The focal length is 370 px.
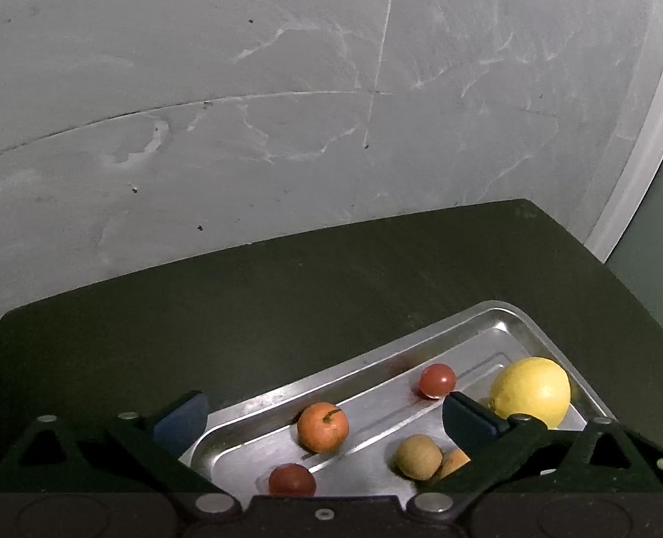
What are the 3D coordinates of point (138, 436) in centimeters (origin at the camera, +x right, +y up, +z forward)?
(-4.8, -4.0, 7.7)

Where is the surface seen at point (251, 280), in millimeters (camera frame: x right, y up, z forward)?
(-62, -9, 285)

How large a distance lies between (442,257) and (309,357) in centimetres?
16.9

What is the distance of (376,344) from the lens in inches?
10.05

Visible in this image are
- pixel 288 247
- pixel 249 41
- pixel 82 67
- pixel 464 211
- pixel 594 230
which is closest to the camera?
pixel 82 67

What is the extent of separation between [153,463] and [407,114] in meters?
0.322

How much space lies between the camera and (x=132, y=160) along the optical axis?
227mm

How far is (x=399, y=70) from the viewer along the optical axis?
0.279 meters

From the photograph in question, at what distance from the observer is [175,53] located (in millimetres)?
197

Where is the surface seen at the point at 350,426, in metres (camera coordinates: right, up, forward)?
(0.011, -0.092, 0.205)

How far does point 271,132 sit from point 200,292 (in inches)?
5.19

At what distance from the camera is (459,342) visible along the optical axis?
0.855ft

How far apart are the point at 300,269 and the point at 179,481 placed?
24.2cm

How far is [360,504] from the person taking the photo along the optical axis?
5.7 cm

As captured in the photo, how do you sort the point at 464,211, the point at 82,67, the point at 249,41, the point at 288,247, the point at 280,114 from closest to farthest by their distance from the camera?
the point at 82,67, the point at 249,41, the point at 280,114, the point at 288,247, the point at 464,211

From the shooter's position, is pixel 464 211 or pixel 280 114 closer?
pixel 280 114

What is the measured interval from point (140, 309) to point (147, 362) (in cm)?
4.8

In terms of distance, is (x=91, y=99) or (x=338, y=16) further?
(x=338, y=16)

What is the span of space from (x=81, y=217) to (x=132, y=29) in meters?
0.138

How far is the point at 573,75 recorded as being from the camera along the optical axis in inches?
14.93

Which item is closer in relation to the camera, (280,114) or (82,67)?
(82,67)

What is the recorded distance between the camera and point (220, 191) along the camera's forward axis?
27.6 cm

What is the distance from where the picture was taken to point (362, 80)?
0.892 feet
